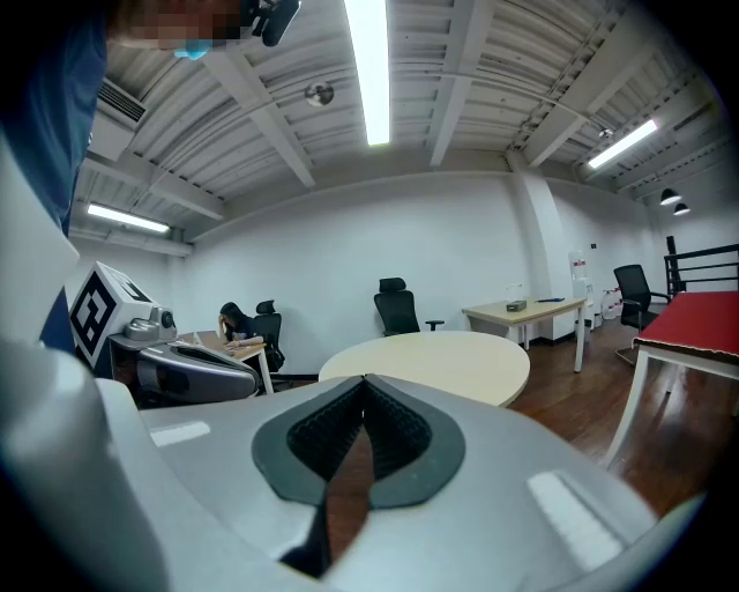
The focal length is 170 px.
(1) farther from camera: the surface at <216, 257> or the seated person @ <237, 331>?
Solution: the surface at <216, 257>
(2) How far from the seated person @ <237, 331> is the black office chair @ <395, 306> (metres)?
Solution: 1.7 meters
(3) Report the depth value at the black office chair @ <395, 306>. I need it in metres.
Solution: 1.8 meters
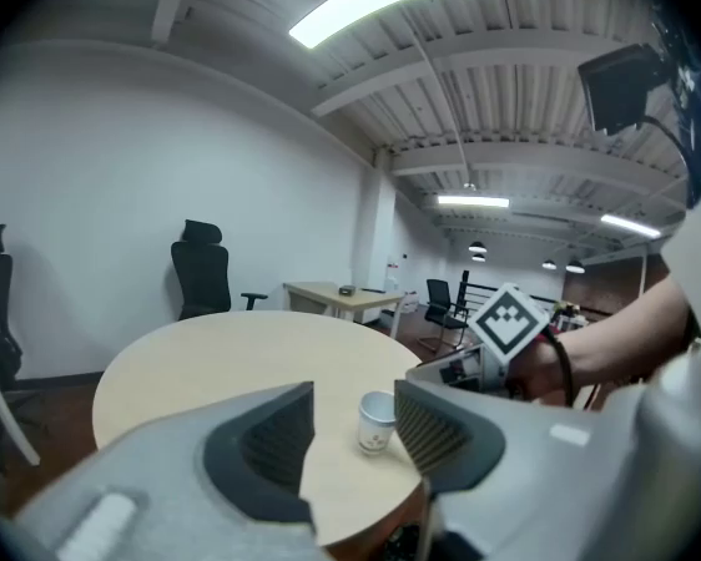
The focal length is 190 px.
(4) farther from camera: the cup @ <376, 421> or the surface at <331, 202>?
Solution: the surface at <331, 202>
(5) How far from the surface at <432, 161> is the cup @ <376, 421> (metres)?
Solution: 2.8 meters
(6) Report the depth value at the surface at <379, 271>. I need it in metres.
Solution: 2.7 meters
